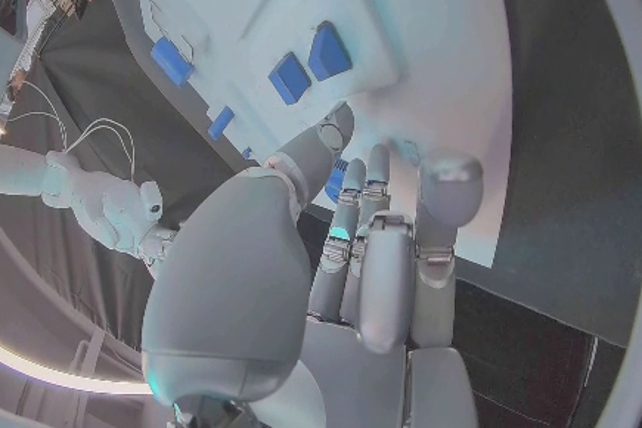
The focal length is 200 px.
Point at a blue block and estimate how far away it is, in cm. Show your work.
Location: (329, 56)
Edges: (316, 35), (335, 74)
Size in the image = sqrt((335 - 316)^2 + (74 - 35)^2) = 43 px
Physical size ≈ 1.9 cm
Distance from the camera = focal length * physical size / size in the image = 200 * 1.9 / 43 = 8.8 cm
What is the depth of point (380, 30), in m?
0.074
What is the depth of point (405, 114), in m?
0.104
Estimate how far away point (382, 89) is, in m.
0.102
